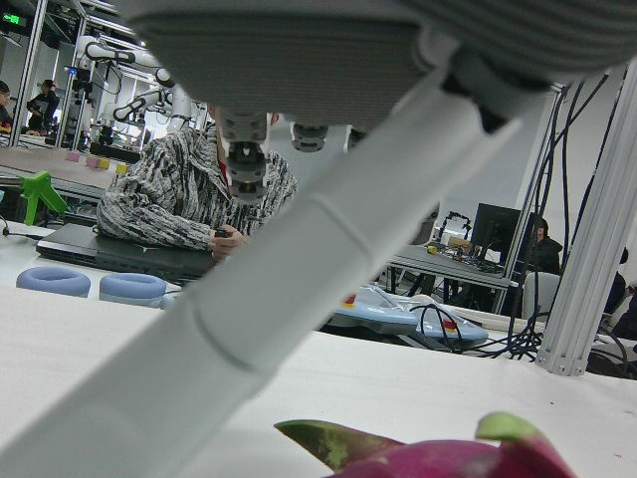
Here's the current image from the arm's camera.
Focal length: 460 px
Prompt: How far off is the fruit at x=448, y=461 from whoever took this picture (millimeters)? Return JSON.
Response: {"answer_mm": 162}

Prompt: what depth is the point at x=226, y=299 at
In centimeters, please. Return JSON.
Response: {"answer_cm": 7.3}

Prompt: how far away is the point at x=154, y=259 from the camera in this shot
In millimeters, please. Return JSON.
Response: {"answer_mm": 928}

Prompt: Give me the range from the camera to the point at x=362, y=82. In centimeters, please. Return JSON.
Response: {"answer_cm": 9.5}

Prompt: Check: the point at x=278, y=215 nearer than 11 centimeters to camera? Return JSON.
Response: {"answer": true}

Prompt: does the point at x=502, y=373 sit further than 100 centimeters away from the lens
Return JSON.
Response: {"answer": false}

